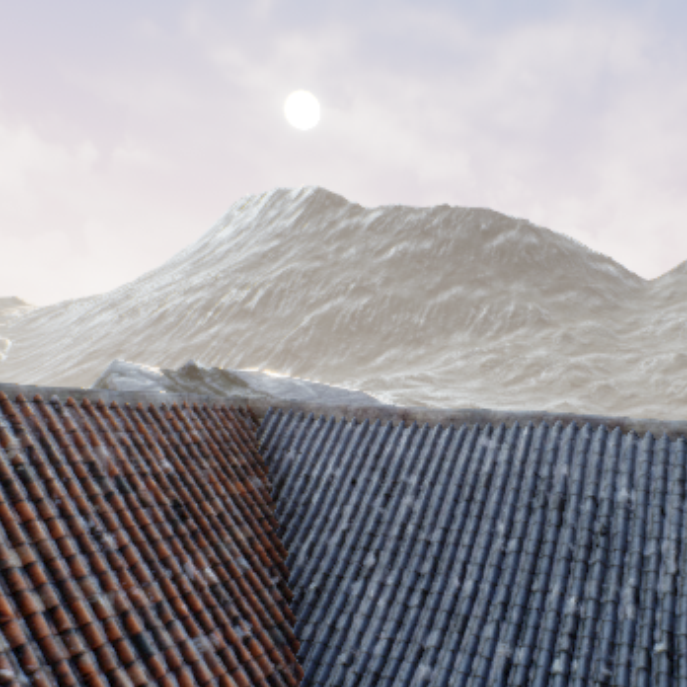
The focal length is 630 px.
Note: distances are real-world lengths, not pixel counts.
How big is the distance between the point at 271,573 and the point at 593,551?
377cm

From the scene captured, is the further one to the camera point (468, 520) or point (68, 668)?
point (468, 520)

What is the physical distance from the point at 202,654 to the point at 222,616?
1.62 ft

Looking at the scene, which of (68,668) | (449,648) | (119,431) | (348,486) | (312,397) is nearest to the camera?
(68,668)

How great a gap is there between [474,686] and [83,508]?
13.7 ft

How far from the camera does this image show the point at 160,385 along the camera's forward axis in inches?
1008

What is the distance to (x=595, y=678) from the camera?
539 centimetres

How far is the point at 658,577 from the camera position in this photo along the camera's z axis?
19.2 ft

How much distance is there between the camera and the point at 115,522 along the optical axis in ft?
21.8

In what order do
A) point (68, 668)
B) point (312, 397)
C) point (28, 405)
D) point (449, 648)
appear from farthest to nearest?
point (312, 397)
point (28, 405)
point (449, 648)
point (68, 668)

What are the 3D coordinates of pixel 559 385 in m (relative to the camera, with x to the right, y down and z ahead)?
(23.71, 4.86, 65.58)

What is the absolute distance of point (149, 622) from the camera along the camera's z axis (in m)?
5.95

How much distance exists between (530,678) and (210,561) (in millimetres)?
3619

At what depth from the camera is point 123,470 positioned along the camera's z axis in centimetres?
737

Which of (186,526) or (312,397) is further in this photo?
(312,397)

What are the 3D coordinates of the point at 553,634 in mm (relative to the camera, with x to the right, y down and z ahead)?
(2110, 2945, 5837)

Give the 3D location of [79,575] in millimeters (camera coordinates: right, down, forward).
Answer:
(-2261, 2093, 5908)

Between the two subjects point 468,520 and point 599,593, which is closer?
point 599,593

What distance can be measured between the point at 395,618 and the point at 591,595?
2.12 m

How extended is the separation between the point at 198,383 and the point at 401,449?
63.3 feet

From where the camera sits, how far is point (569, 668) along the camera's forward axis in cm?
555

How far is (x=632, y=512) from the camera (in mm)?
6471

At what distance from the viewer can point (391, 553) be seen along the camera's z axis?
730 cm
